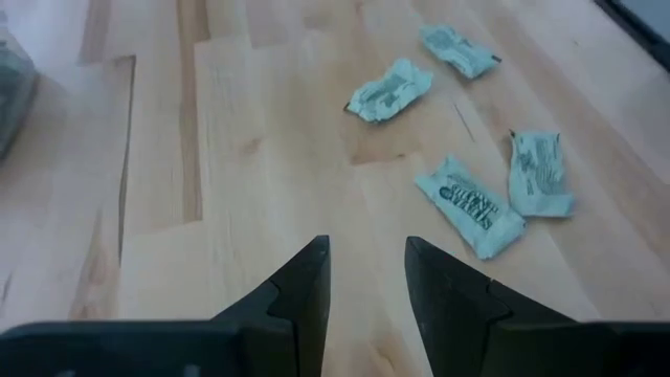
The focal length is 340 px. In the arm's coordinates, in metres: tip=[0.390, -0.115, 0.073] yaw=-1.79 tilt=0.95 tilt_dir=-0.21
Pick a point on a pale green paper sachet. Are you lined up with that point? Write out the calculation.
Pale green paper sachet: at (487, 221)
Where the gripper would land if lowered vertically: (361, 305)
Gap right in the picture ≈ 0.066 m
Gap up in the picture ≈ 0.039 m
Picture right, in the arm's axes = (cos(yaw), sin(yaw)) = (cos(-1.79), sin(-1.79)) = (-0.217, -0.976)
Picture up, in the arm's axes = (-sin(yaw), cos(yaw)) = (0.976, -0.217)
Move = gap right × picture right + gap up × picture up = 0.066 × (-0.217, -0.976) + 0.039 × (0.976, -0.217) = (0.024, -0.073) m
New position = tip + move = (0.390, -0.115) + (0.024, -0.073) = (0.414, -0.188) m
Length of the move = √(0.024² + (-0.073)²) = 0.077 m
Lined up (within 0.02 m)? 0.077 ≥ 0.02, so no
